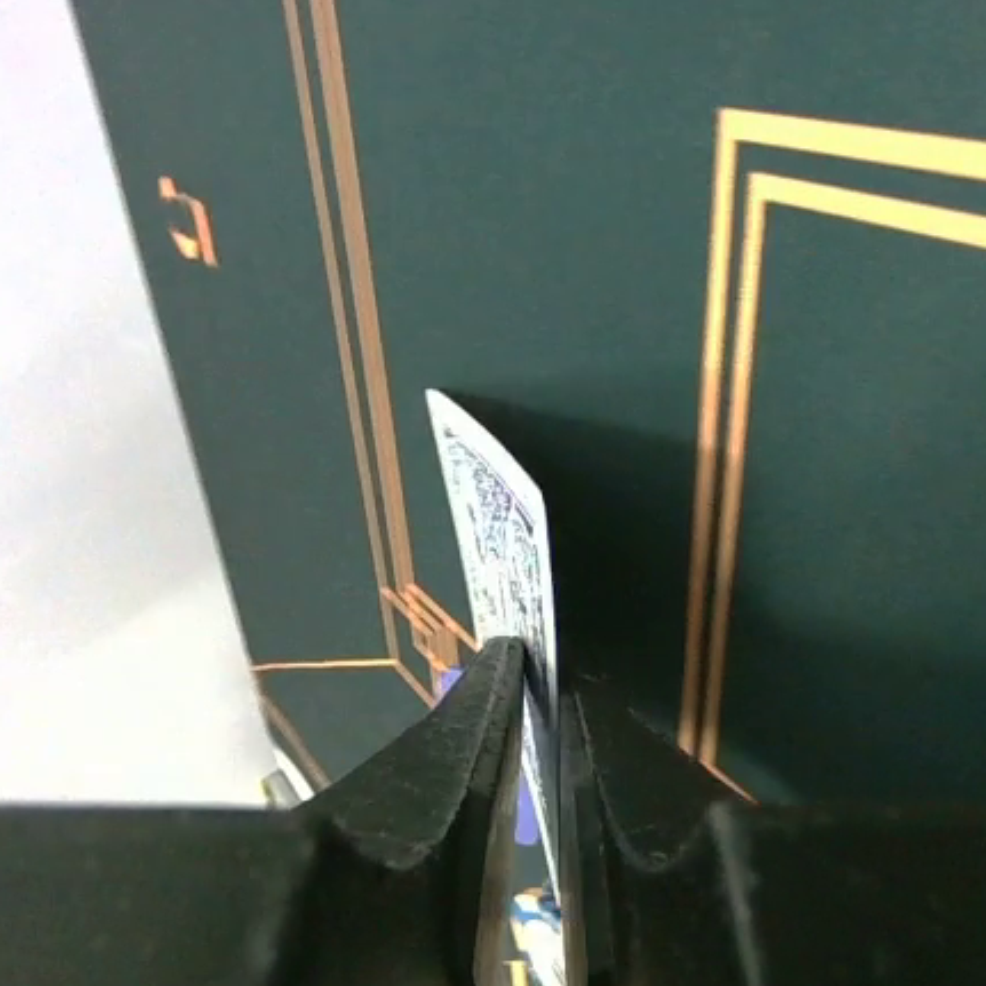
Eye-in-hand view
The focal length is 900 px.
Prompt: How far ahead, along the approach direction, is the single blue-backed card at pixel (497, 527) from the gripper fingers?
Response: Approximately 2 centimetres.

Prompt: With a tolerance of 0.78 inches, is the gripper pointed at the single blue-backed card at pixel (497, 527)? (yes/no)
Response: Yes.

